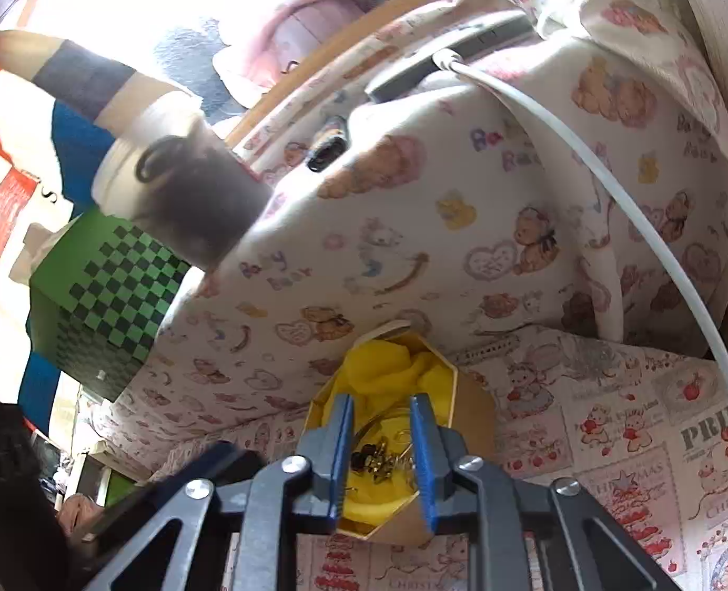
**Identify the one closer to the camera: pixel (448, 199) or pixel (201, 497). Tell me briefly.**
Closer: pixel (201, 497)

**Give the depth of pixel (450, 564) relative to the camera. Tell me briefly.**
It's roughly 4.5 inches from the lens.

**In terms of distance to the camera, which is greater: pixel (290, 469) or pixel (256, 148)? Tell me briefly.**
Pixel (256, 148) sits farther back.

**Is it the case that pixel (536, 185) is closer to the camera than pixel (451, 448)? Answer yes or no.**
No

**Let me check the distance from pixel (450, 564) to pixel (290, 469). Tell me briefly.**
4.5 inches

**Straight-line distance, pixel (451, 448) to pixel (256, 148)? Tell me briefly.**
Around 9.7 inches.

